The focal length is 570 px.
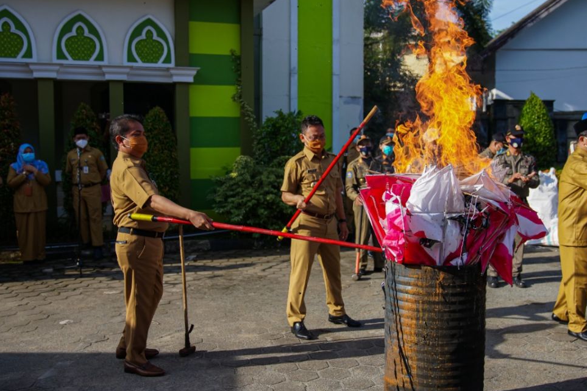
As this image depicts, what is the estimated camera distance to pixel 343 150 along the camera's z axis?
5.33m

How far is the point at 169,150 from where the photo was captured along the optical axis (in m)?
11.5

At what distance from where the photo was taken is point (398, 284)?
3.80 metres

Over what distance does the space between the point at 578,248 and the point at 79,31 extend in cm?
1001

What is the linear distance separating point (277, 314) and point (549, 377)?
10.2ft

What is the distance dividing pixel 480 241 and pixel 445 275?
35 cm

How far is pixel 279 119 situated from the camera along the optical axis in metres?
12.1

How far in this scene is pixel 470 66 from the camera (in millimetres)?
22935

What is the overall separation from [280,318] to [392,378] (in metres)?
2.87

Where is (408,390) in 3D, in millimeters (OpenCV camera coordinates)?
(766, 1302, 3796)

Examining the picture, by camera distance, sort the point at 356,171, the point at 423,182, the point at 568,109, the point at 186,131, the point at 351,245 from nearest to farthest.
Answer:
the point at 423,182 → the point at 351,245 → the point at 356,171 → the point at 186,131 → the point at 568,109

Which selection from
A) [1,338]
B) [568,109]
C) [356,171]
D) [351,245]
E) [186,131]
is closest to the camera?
[351,245]

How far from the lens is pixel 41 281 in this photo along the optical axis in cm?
861

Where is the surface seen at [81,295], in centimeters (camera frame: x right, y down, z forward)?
(-283, 133, 777)

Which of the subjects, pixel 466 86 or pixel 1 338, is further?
pixel 1 338

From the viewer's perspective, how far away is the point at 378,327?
622cm

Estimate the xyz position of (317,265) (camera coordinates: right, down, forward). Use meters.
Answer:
(0.40, 1.17, 9.47)

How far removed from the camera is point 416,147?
5350mm

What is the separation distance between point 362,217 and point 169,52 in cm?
583

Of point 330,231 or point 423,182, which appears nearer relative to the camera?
point 423,182

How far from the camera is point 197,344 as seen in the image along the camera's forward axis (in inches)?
226

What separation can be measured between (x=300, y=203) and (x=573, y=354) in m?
2.98

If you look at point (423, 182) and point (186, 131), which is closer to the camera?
point (423, 182)
